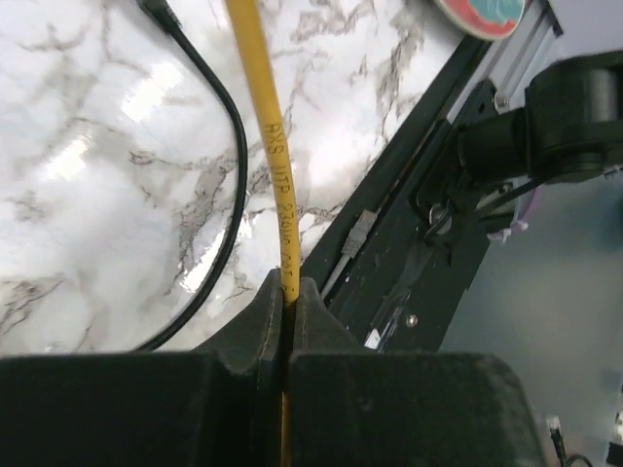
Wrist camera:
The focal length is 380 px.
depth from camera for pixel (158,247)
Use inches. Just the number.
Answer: 8.7
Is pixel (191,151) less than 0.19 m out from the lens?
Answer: No.
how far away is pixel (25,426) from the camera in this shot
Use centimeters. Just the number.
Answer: 3.0
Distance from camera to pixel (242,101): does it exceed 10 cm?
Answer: Yes.
